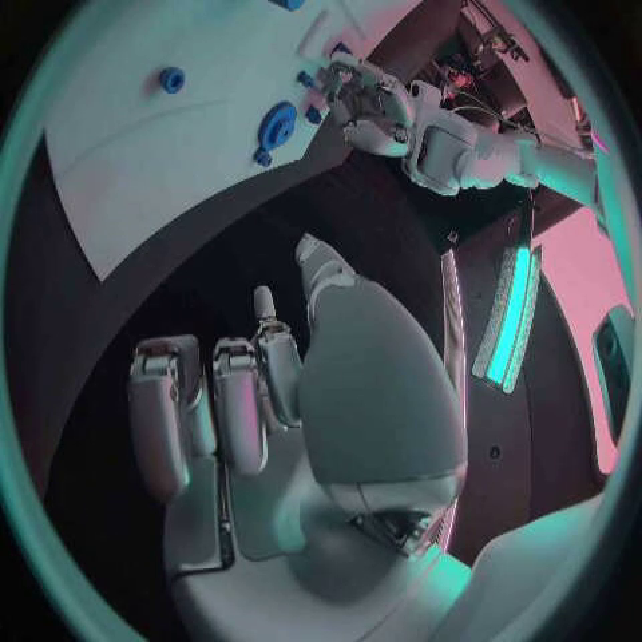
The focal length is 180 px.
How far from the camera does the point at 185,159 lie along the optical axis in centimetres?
11.9

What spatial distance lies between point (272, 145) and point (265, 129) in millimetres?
27

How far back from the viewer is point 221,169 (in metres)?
0.176

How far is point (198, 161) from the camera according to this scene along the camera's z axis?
136 mm

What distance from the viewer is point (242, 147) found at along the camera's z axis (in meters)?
0.177

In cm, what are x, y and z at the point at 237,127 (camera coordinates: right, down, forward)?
(-8.7, -17.1, 14.3)

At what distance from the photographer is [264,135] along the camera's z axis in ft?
0.584

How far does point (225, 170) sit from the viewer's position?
0.184 meters

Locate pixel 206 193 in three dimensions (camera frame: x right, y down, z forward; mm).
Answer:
(-141, -132, 185)

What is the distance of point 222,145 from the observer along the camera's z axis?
0.482 ft

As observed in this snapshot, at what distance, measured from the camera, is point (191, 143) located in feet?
0.368

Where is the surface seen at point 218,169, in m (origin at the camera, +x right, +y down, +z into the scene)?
(-0.119, -0.149, 0.172)

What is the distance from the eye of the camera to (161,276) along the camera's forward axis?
21.2 cm
